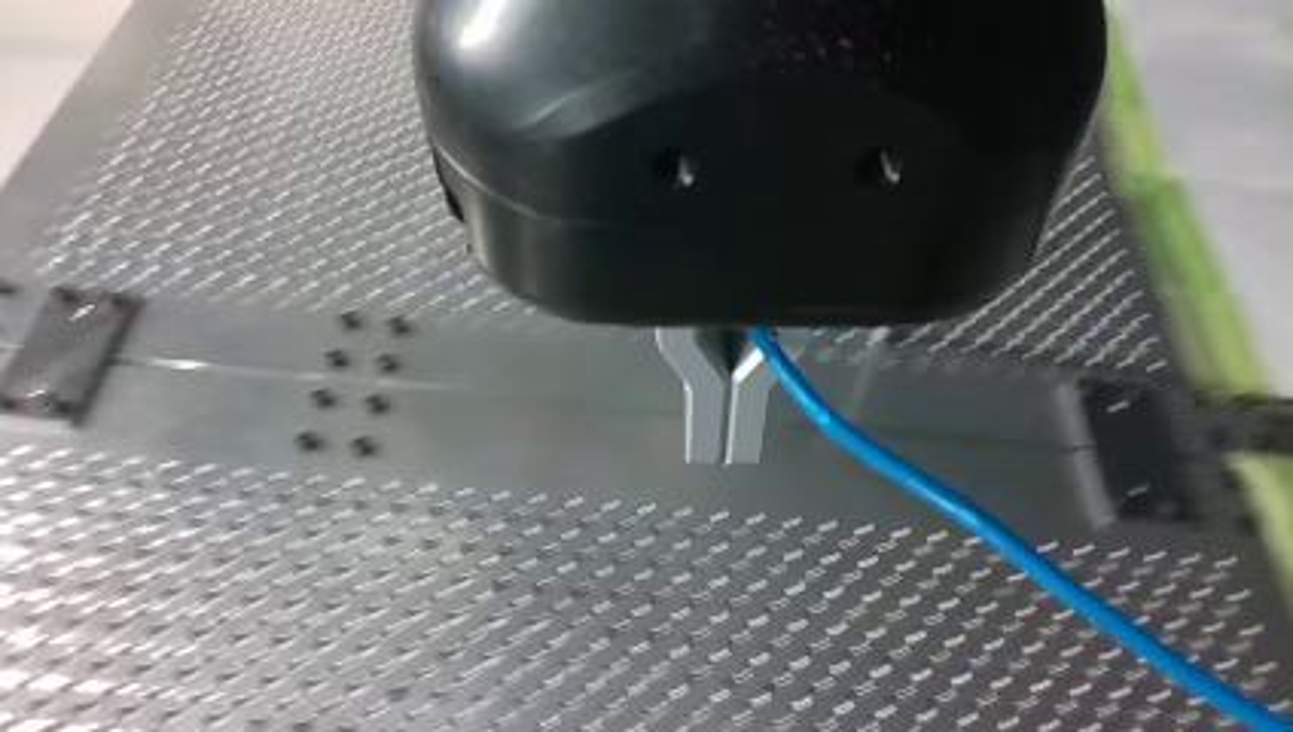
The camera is 44.2 cm above the work surface.
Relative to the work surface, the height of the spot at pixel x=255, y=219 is 0.0 cm.
